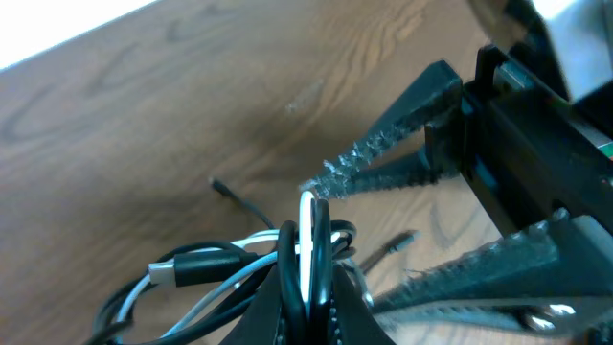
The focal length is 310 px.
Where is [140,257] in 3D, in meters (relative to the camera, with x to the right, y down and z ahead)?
(-0.166, 0.083, 0.304)

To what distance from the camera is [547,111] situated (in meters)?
0.107

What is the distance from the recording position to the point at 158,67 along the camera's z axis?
0.432 meters

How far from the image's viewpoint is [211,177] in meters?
0.359

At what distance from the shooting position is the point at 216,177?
1.182ft

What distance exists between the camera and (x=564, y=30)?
7.0cm

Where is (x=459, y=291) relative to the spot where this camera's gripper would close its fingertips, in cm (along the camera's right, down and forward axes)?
(4.7, 0.3, -0.1)

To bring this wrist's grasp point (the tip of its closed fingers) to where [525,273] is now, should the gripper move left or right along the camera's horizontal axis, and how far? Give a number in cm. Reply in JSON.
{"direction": "right", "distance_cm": 6.2}

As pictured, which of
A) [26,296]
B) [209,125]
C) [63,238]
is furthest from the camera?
[209,125]

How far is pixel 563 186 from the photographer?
0.095 m

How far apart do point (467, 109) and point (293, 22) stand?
470 millimetres

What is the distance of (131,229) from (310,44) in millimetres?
377

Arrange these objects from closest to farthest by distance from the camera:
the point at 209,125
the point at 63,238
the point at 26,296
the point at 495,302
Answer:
the point at 495,302, the point at 26,296, the point at 63,238, the point at 209,125

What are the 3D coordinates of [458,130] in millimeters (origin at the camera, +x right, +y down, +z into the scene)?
(68, -19, 141)

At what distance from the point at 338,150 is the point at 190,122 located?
19.3 cm

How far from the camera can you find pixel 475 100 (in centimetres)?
13.2

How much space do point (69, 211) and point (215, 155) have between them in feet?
0.518

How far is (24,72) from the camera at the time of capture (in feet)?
1.289

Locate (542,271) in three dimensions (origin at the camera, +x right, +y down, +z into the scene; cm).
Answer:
(6.4, 2.7, 8.5)

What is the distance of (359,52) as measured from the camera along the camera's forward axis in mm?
516

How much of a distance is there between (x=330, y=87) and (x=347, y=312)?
0.427m

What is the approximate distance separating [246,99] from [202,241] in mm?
204

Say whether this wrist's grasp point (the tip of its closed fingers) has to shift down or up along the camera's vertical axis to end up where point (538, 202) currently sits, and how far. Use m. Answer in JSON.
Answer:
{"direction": "up", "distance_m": 0.023}

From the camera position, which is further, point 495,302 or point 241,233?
point 241,233

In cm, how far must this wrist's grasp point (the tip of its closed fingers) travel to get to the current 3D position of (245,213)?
25.8

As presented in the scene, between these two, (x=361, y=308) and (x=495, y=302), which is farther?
(x=495, y=302)

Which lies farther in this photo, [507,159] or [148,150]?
[148,150]
